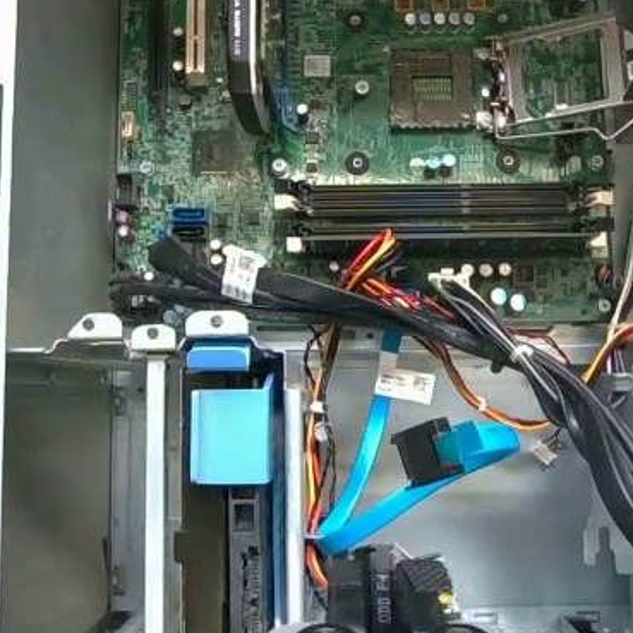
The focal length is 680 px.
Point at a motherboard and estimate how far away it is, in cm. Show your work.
Pixel: (328, 74)
Edges: (119, 118), (601, 118)
Apparent size = 601 - 119 = 482 px
Physical size ≈ 23.6 cm
Distance from the camera = focal length × physical size / apparent size = 680 × 23.6 / 482 = 33.3 cm
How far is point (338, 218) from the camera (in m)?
0.33
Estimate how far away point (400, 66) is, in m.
0.34
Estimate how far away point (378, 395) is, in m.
0.29
